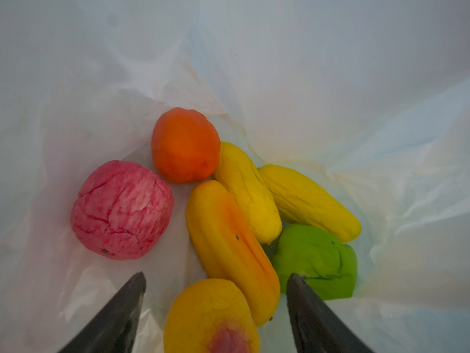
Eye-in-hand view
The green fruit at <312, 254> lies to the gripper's right.
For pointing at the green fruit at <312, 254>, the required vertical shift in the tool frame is down.
